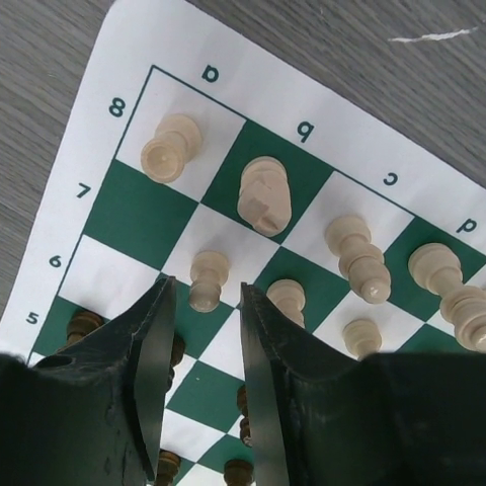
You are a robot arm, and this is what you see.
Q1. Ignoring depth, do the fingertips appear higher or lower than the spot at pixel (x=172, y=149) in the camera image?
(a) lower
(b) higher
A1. (a)

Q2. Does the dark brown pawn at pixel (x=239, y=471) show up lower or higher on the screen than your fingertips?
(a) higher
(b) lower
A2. (b)

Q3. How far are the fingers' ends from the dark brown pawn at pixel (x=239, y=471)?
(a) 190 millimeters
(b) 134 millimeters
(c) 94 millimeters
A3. (b)

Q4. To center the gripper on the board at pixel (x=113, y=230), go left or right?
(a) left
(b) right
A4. (a)

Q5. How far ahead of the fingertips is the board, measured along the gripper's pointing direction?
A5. 27 millimeters

